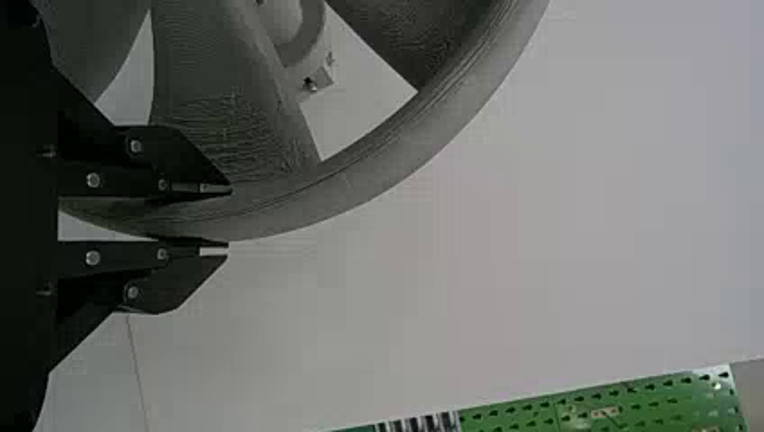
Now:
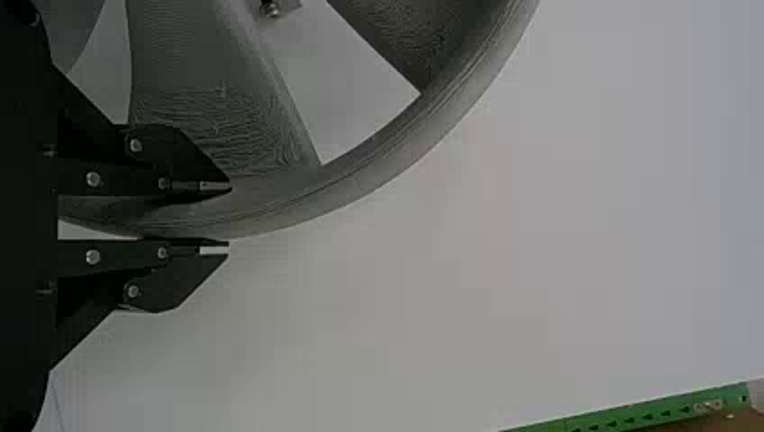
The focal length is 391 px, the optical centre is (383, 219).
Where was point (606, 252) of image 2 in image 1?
[558, 301]
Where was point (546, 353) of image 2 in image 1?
[512, 376]
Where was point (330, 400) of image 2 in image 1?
[346, 406]
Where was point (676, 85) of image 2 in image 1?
[609, 179]
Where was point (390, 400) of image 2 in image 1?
[392, 408]
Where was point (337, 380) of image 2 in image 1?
[352, 390]
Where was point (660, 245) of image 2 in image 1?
[598, 297]
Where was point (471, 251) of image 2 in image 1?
[456, 295]
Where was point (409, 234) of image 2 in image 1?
[411, 281]
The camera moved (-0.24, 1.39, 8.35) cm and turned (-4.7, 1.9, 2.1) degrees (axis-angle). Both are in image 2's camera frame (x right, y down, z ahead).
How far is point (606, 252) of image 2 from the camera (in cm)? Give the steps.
Same point in image 1: (558, 301)
Lens distortion: small
Corrected for the turn = (558, 301) rotated by (4.7, -1.9, -2.1) degrees = (543, 261)
Parallax in x = 543 − 606 = -63 px
Pixels from centre = 543 − 383 = 160 px
Depth = (focal length × move right − pixels from centre × move ahead) / parallax = (391 × (-0.24) − 160 × 8.35) / (-63) = (-93.84 − 1336) / (-63) = -1429.84 / (-63) = 22.7 cm
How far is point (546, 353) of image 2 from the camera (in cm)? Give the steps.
Same point in image 1: (512, 376)
Lens distortion: small
Corrected for the turn = (512, 376) rotated by (4.7, -1.9, -2.1) degrees = (499, 334)
Parallax in x = 499 − 546 = -47 px
Pixels from centre = 499 − 383 = 116 px
Depth = (focal length × move right − pixels from centre × move ahead) / parallax = (391 × (-0.24) − 116 × 8.35) / (-47) = (-93.84 − 968.6) / (-47) = -1062.44 / (-47) = 22.6 cm
